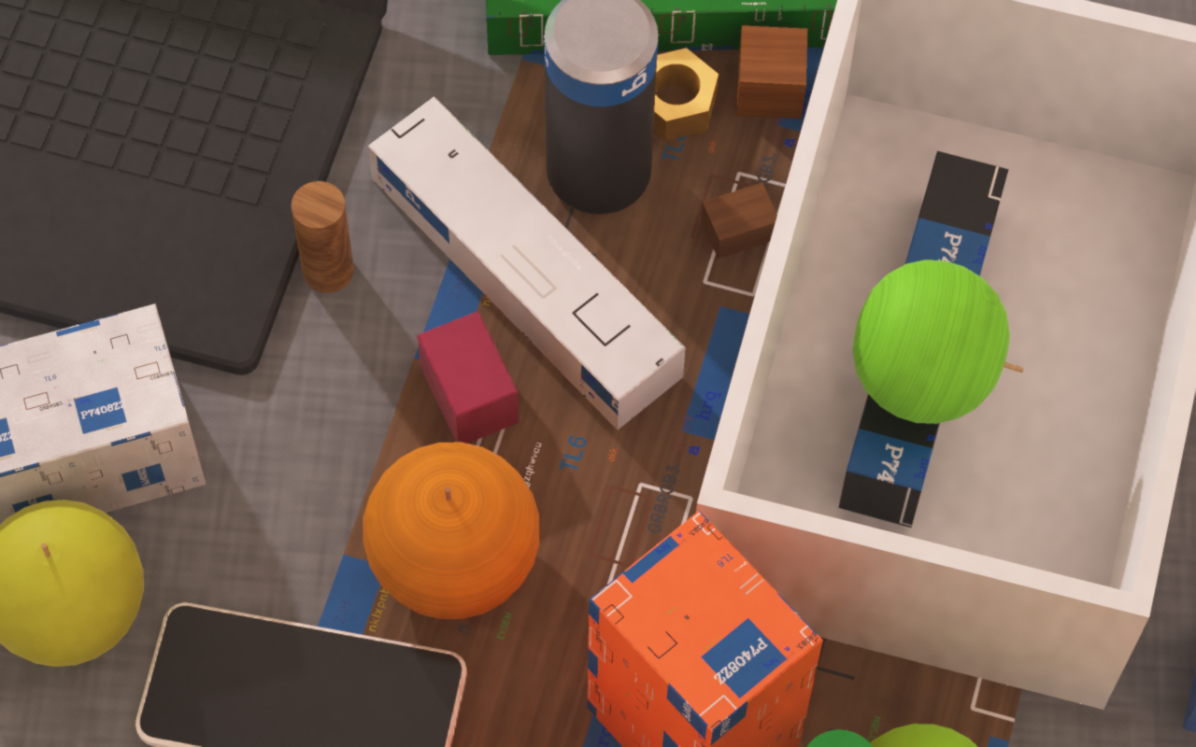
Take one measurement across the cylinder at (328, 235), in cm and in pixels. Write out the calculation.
Real span ≈ 2.5 cm
Opposite edges: (298, 240), (348, 233)
Span in pixels = √((348 − 298)² + (240 − 233)²) = 50 px
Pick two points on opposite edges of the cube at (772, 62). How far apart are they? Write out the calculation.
Real span ≈ 4.6 cm
Opposite edges: (770, 117), (774, 27)
Span in pixels = √((774 − 770)² + (117 − 27)²) = 90 px
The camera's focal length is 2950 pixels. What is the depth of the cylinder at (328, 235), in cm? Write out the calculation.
Depth = focal length × real span ÷ span in pixels = 2950 × 2.5 ÷ 50 = 147.5 cm
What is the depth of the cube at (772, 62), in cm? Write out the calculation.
Depth = focal length × real span ÷ span in pixels = 2950 × 4.6 ÷ 90 = 150.8 cm
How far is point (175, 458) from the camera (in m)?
1.38
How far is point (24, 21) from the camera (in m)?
1.51
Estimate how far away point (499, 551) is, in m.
1.33
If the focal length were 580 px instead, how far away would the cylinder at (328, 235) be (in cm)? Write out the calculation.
Depth = focal length × real span ÷ span in pixels = 580 × 2.5 ÷ 50 = 29.0 cm
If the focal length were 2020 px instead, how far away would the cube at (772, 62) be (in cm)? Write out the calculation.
Depth = focal length × real span ÷ span in pixels = 2020 × 4.6 ÷ 90 = 103.2 cm
